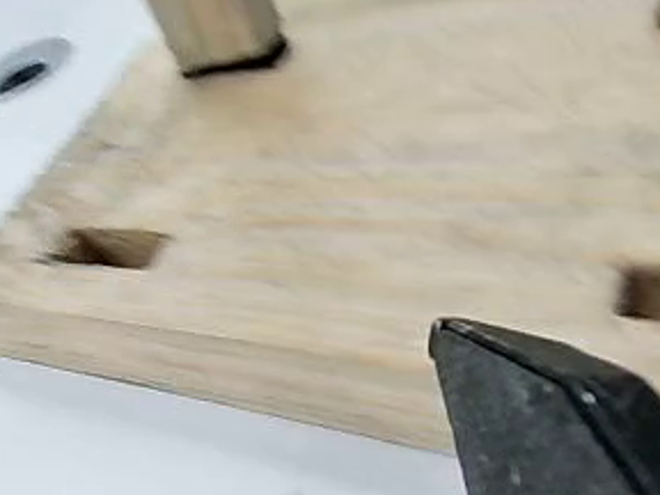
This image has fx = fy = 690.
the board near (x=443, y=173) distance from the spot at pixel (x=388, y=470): 69 mm
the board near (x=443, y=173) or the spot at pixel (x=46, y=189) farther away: the spot at pixel (x=46, y=189)
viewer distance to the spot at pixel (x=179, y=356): 160 mm
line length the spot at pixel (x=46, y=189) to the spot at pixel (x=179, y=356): 84 mm
